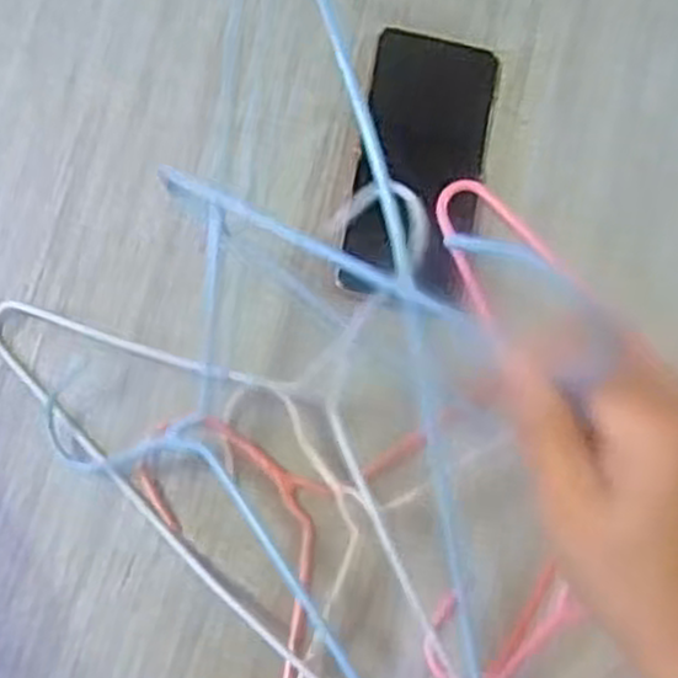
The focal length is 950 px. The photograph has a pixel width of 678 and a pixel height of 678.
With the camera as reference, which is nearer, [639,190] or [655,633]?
[655,633]

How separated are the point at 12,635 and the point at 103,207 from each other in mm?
244

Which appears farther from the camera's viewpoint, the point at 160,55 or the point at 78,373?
the point at 160,55

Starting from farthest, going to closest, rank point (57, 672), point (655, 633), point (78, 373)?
point (78, 373) → point (57, 672) → point (655, 633)

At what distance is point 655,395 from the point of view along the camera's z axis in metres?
0.306

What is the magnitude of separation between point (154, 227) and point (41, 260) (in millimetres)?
67

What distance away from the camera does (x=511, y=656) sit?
490mm

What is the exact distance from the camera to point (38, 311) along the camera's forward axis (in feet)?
1.760

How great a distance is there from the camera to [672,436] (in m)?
0.303

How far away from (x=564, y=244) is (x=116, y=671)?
13.79 inches

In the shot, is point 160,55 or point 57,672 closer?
point 57,672

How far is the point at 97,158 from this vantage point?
1.862 ft

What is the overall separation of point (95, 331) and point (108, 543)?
12.0cm

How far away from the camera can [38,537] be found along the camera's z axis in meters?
0.492

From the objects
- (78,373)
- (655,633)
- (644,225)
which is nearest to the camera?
(655,633)

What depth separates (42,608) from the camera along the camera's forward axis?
18.84 inches

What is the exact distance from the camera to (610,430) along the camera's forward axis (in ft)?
0.999

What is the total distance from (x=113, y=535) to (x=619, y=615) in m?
0.286

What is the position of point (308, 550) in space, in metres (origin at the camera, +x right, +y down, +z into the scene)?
(-0.016, 0.113, 0.499)

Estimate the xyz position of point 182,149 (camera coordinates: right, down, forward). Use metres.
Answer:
(-0.092, -0.110, 0.571)

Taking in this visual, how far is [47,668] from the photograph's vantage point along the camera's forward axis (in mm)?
467

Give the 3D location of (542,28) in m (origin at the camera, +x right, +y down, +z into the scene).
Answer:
(0.123, -0.187, 0.604)

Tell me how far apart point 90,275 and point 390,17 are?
9.36 inches
